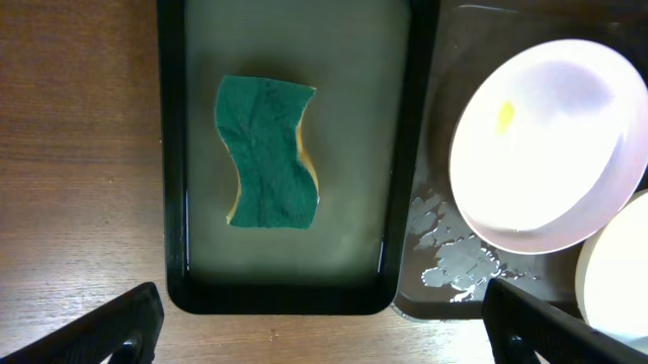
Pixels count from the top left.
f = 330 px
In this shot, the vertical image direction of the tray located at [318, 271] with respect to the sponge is down.
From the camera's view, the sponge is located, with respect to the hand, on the left.
